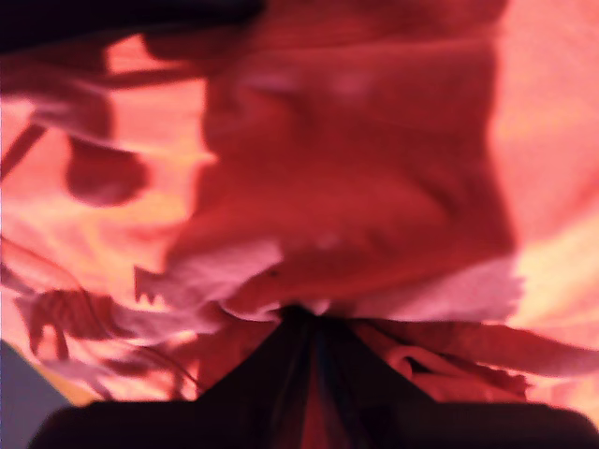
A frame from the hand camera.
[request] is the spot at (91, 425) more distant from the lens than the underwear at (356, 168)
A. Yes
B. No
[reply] B.
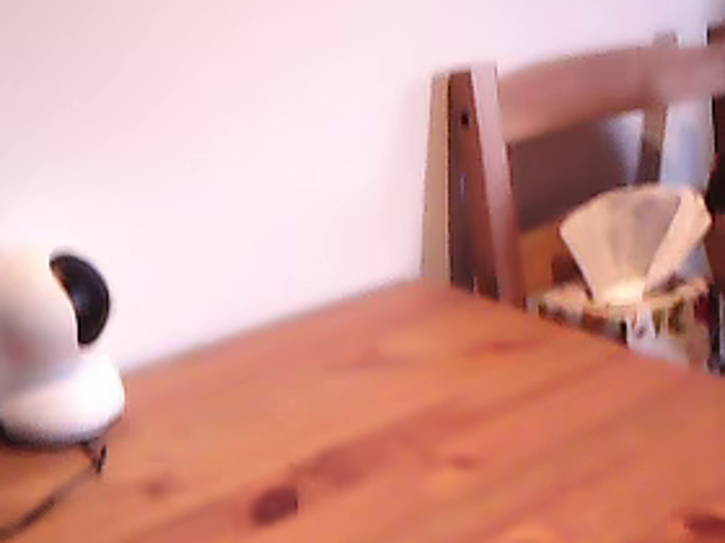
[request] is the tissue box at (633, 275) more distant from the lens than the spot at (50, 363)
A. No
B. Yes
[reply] B.
